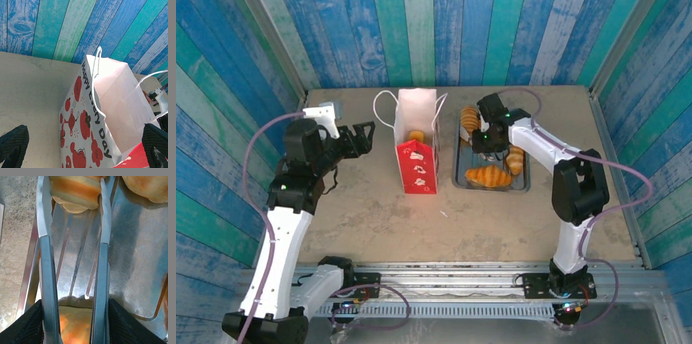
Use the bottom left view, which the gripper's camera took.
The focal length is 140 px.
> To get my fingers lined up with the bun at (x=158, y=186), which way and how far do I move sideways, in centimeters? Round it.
right by 8
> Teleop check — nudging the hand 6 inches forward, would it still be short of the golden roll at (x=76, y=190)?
No.
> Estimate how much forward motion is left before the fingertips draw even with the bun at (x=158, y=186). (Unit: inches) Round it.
3
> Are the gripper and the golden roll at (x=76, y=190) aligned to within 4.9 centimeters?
No.
